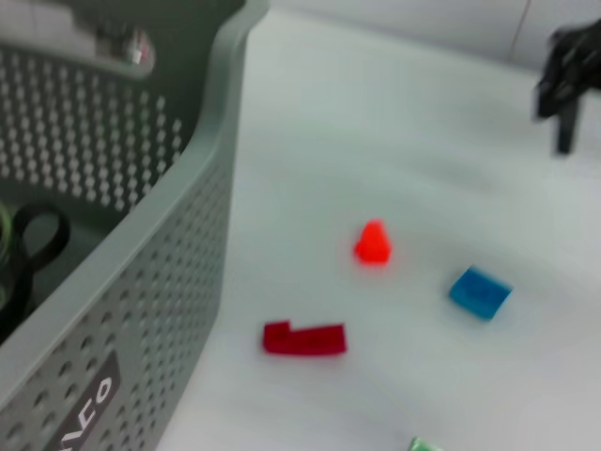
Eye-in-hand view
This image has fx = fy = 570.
What's the camera depth reading for the spot at pixel (415, 170)? In centimeters, please. Reply in plain English.
Answer:
It's 52.0 cm away.
Is the spot at pixel (99, 77) out past 20 cm from the camera?
Answer:
yes
From the camera, how far is the spot at pixel (315, 334)? In centimeters, please. Reply in plain English.
Answer:
I'd say 33.8 cm.
Could you estimate how far the spot at pixel (582, 313) is from the camera? In centimeters, please. Reply in plain English.
Answer:
Somewhere near 39.9 cm.
Tell me the distance between the spot at pixel (196, 40) and the spot at pixel (15, 187). In centimeters, please. Reply in plain English.
Answer:
They're about 18.2 cm apart.
The spot at pixel (520, 405) or the spot at pixel (196, 40), farther from camera? Reply in plain English.
Answer:
The spot at pixel (520, 405) is the more distant one.
please estimate depth for the spot at pixel (15, 187)
In centimeters, please. Reply in plain English.
Answer:
I'd estimate 38.1 cm.
